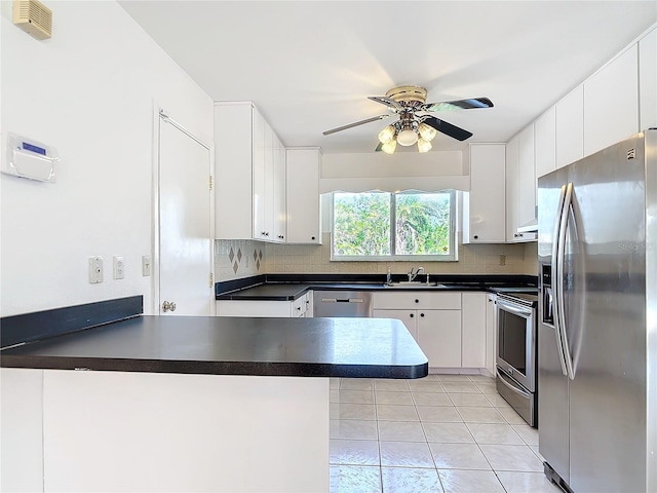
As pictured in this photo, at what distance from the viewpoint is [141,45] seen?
1.81 m

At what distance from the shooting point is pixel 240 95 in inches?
103

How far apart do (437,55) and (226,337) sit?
1.79m

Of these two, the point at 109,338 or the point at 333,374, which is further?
the point at 109,338

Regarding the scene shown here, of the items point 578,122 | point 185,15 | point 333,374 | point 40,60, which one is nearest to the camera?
point 333,374

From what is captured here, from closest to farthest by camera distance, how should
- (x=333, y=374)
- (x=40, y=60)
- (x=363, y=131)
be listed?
(x=333, y=374) < (x=40, y=60) < (x=363, y=131)

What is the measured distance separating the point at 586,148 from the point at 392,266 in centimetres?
224

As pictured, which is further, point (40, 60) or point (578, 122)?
point (578, 122)

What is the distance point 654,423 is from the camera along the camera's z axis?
1385 mm

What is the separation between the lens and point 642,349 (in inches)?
55.4

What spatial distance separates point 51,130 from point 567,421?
8.38ft

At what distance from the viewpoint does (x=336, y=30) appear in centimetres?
182

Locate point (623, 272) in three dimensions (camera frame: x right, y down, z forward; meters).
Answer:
(1.16, 0.10, 1.49)

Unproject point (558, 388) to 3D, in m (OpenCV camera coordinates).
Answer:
(1.20, 0.74, 1.99)

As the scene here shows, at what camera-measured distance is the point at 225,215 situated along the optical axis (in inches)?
108

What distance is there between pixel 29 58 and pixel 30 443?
1217mm

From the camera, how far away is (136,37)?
1768 mm

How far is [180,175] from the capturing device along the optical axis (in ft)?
7.19

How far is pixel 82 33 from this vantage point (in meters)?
1.44

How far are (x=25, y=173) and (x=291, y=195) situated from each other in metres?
2.84

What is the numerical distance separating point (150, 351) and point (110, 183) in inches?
32.5

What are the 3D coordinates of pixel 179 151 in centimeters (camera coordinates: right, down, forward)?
(-85, -54, 217)
